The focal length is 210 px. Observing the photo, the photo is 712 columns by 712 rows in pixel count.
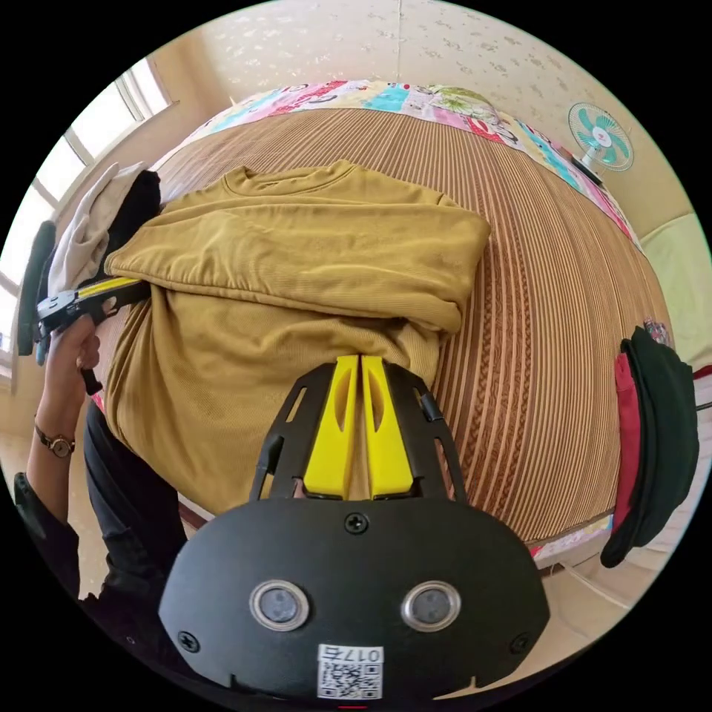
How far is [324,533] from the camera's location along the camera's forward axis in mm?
42

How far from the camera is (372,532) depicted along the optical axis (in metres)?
0.043
